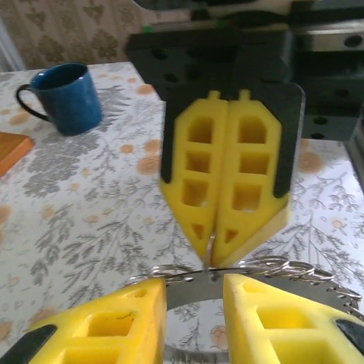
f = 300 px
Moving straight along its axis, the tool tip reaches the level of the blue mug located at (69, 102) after 37.0 centimetres.
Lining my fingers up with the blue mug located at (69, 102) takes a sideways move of 17.9 centimetres to the left.
